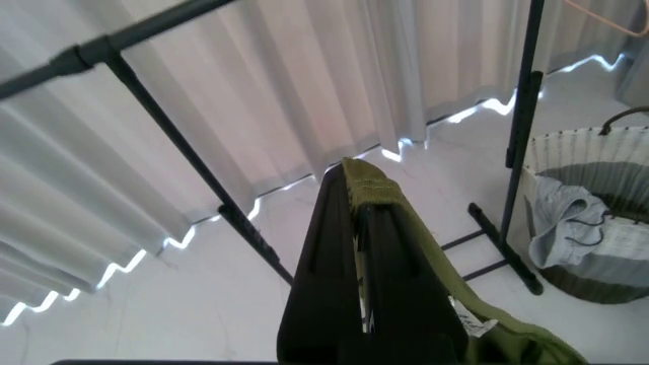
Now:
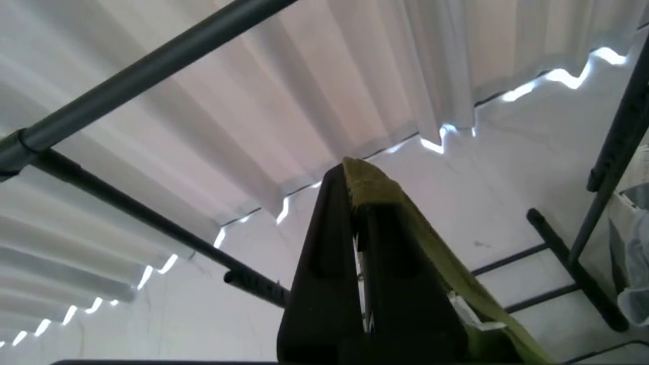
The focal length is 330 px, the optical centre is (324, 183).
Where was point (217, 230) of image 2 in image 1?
[187, 228]
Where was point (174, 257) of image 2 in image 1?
[142, 252]
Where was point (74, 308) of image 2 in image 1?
[22, 306]
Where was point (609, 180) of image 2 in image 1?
[518, 155]
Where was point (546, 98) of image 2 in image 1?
[482, 121]
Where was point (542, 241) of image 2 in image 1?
[479, 228]
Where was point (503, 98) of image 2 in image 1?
[449, 120]
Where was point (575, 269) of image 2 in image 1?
[504, 247]
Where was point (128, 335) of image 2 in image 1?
[83, 332]
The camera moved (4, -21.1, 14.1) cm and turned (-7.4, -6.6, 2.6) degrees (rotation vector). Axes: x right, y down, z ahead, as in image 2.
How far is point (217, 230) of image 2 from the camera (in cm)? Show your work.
Same point in image 1: (187, 228)
Lens distortion: small
Without the rotation = (187, 228) rotated by (7.4, 6.6, -2.6) degrees = (232, 189)
Disparity in y = 189 − 230 = -41 px
Pixels from centre = 189 − 183 = 6 px
Depth = (focal length × move down − pixels from centre × move ahead) / disparity = (330 × (-21.1) − 6 × 14.1) / (-41) = (-6963 − 84.6) / (-41) = -7047.6 / (-41) = 171.9 cm
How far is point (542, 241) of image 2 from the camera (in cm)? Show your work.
Same point in image 1: (479, 228)
Lens distortion: small
Without the rotation = (479, 228) rotated by (7.4, 6.6, -2.6) degrees = (528, 178)
Disparity in y = 178 − 241 = -63 px
Pixels from centre = 178 − 183 = -5 px
Depth = (focal length × move down − pixels from centre × move ahead) / disparity = (330 × (-21.1) − (-5) × 14.1) / (-63) = (-6963 − (-70.5)) / (-63) = -6892.5 / (-63) = 109.4 cm
